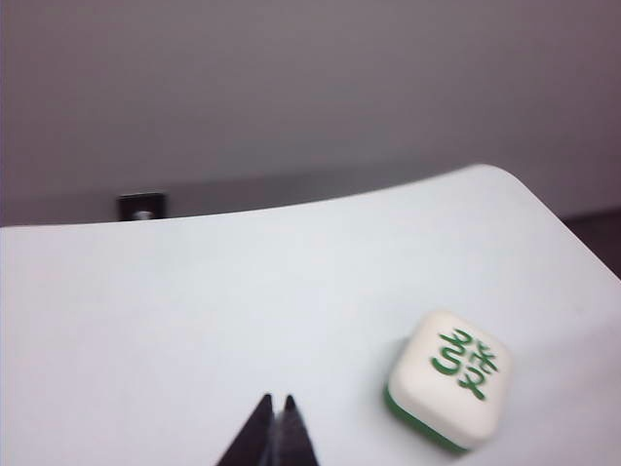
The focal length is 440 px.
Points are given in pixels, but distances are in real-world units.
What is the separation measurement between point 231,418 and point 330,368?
97 mm

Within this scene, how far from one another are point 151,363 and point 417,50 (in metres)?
0.73

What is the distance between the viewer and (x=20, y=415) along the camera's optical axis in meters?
0.32

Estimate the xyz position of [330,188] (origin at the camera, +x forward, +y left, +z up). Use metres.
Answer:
(1.043, -0.048, 0.105)

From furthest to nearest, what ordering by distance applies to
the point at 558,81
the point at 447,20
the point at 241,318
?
1. the point at 558,81
2. the point at 447,20
3. the point at 241,318

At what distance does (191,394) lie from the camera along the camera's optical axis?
356mm

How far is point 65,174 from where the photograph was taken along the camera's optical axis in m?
0.78

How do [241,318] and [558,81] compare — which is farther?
[558,81]

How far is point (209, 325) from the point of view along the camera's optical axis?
405 mm

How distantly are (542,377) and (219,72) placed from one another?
24.95 inches

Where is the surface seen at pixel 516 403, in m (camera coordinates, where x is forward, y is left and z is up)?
(0.408, -0.191, -0.158)

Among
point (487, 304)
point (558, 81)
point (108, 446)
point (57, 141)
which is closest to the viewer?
point (108, 446)

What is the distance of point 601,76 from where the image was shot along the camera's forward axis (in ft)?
3.44

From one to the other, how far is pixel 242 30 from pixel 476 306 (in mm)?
537

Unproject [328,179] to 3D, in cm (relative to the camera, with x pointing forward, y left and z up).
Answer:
(101.9, -4.1, 12.3)

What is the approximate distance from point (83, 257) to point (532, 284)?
0.49 meters

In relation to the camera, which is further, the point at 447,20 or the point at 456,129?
the point at 456,129

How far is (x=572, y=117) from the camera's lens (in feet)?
3.73

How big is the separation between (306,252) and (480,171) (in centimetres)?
34.0

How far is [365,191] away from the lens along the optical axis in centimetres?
109.6

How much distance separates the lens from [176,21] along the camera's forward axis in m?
0.66

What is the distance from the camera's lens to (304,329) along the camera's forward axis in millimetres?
422

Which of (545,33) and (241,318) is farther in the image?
(545,33)
